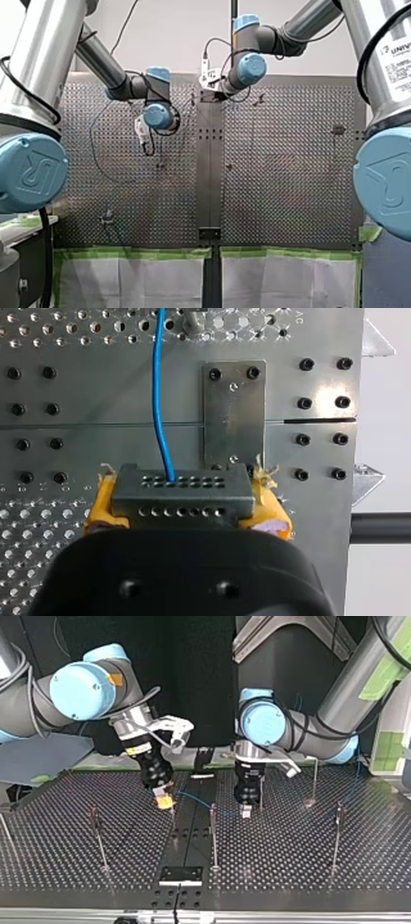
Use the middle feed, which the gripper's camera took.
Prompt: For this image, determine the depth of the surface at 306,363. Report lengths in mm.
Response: 320 mm.

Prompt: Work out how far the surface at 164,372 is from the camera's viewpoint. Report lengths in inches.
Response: 12.7 in.

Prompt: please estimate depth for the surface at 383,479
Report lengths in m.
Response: 0.357 m.

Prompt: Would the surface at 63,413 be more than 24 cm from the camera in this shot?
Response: Yes.

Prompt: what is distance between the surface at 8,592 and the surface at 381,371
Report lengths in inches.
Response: 16.1 in.

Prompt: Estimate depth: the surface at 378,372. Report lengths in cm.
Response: 36.2 cm.

